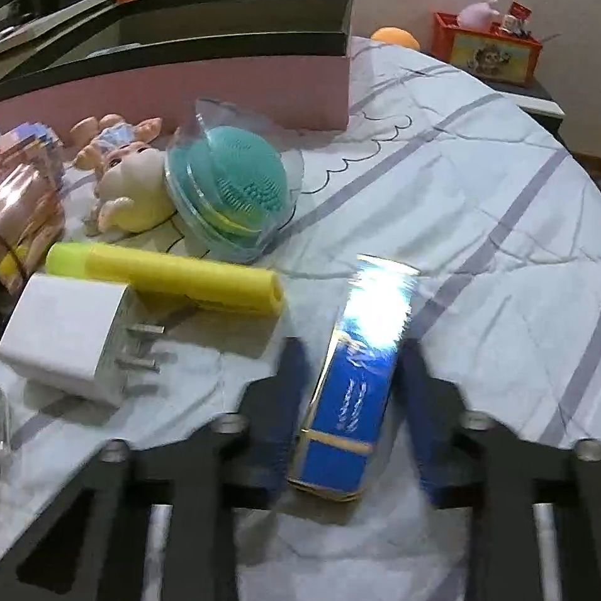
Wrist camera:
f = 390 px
Prompt: need width of the blue box
Response: Around 1.9cm

Prompt: Need depth of the white charger from the camera.
Response: Around 10.1cm

Prompt: Along the viewing direction, how far away is the blue box?
Response: Around 9.3cm

